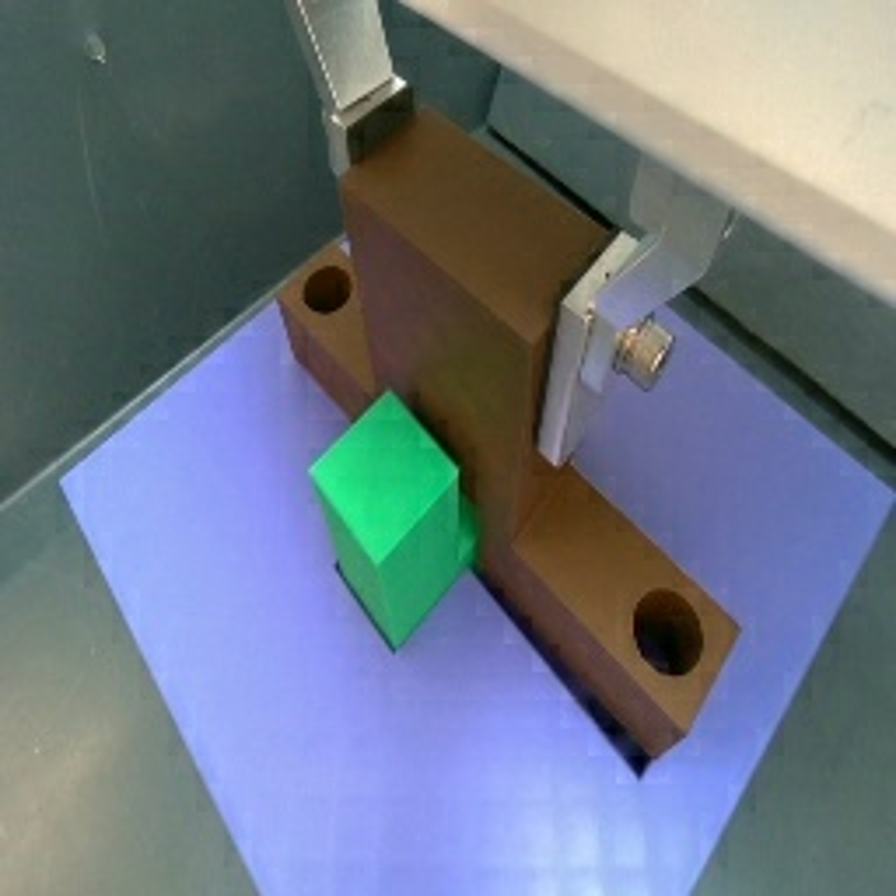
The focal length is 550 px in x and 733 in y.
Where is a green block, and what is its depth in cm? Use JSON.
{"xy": [386, 509], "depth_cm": 14.6}
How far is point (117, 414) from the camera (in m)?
0.291
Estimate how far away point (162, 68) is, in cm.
25.4
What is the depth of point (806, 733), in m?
0.221
